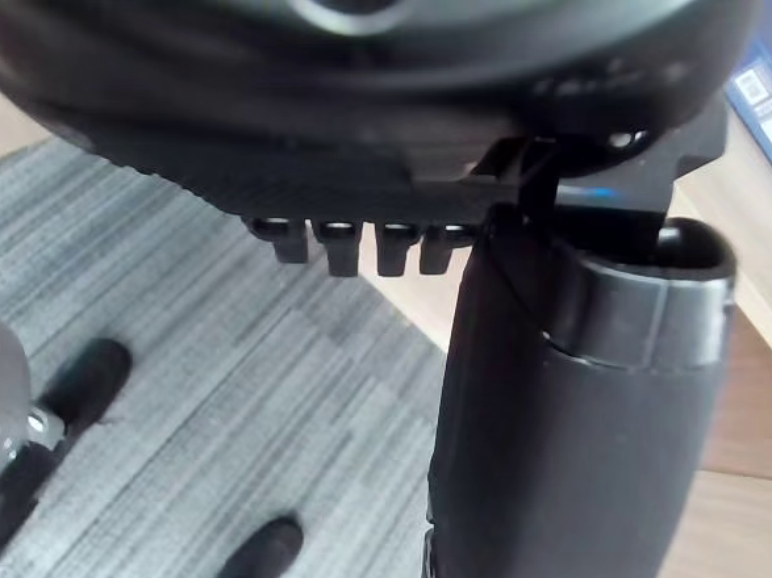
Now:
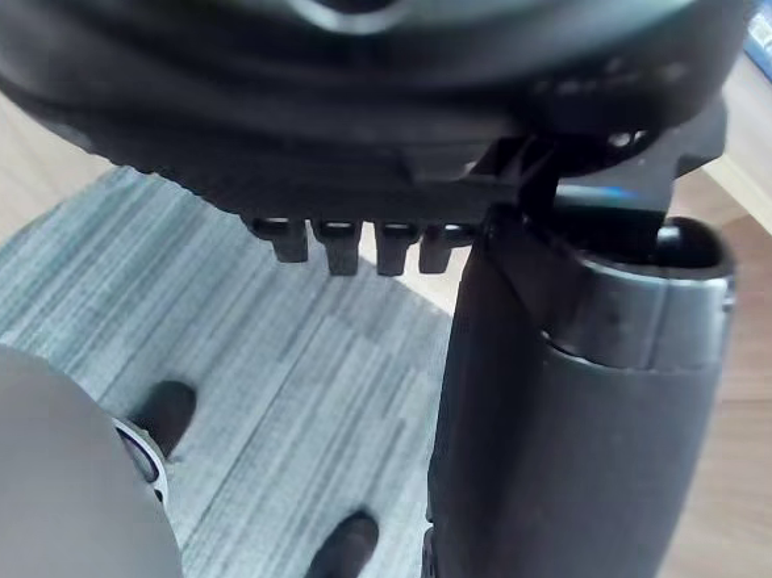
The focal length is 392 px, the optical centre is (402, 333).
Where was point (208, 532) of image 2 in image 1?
[121, 512]
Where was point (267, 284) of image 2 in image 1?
[236, 265]
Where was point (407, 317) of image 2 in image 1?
[376, 324]
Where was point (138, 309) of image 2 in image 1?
[96, 266]
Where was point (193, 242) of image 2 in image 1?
[169, 210]
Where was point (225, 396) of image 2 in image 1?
[169, 371]
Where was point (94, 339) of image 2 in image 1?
[42, 289]
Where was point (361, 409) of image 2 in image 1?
[310, 410]
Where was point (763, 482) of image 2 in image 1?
[702, 554]
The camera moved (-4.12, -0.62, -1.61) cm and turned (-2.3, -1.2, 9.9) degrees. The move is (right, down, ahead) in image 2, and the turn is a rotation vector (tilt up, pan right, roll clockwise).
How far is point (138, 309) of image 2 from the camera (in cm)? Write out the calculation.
In image 1: (96, 266)
Lens distortion: small
With the camera's turn undone = (96, 266) rotated by (2.3, 1.2, -9.9) degrees = (99, 303)
Parallax in x = 99 - 138 = -39 px
Pixels from centre = 99 - 402 = -303 px
Depth = (focal length · move right - pixels from centre · move ahead) / parallax = (392 · (-4.12) - (-303) · (-1.61)) / (-39) = (-1615.04 - 487.83) / (-39) = -2102.87 / (-39) = 53.9 cm
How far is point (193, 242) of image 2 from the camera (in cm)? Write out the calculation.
In image 1: (169, 210)
Lens distortion: small
With the camera's turn undone = (169, 210) rotated by (2.3, 1.2, -9.9) degrees = (158, 236)
Parallax in x = 158 - 193 = -35 px
Pixels from centre = 158 - 402 = -244 px
Depth = (focal length · move right - pixels from centre · move ahead) / parallax = (392 · (-4.12) - (-244) · (-1.61)) / (-35) = (-1615.04 - 392.84) / (-35) = -2007.88 / (-35) = 57.4 cm
